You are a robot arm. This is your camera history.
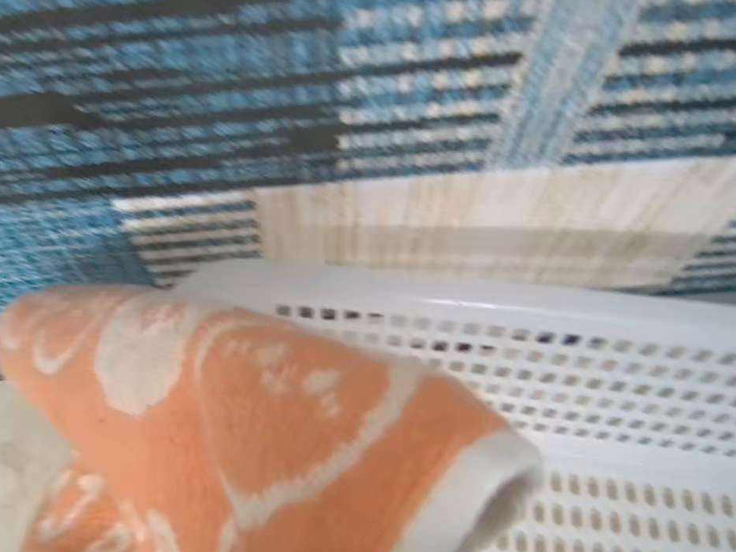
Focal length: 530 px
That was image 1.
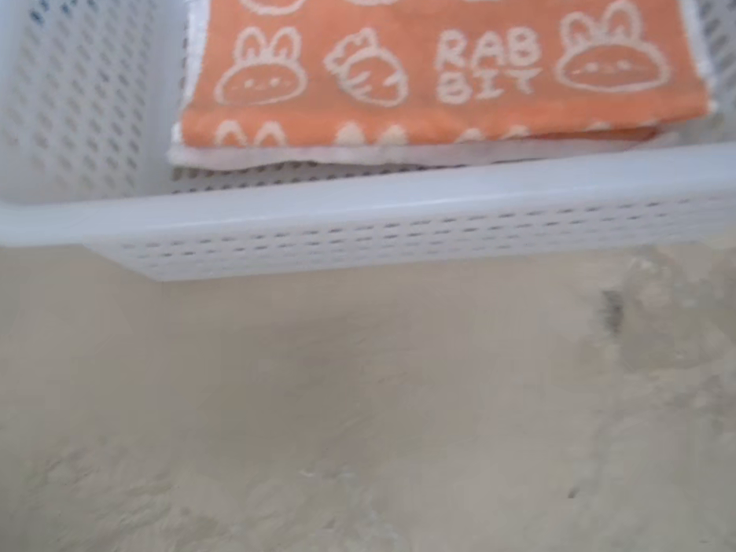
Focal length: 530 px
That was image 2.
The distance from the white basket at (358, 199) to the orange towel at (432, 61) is 171 mm.
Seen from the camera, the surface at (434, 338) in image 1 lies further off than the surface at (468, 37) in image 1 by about 43 mm.
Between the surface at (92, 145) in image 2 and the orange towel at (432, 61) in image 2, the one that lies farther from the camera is the orange towel at (432, 61) in image 2.
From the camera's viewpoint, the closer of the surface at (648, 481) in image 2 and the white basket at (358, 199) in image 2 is the white basket at (358, 199) in image 2.
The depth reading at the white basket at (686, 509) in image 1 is 294 mm.
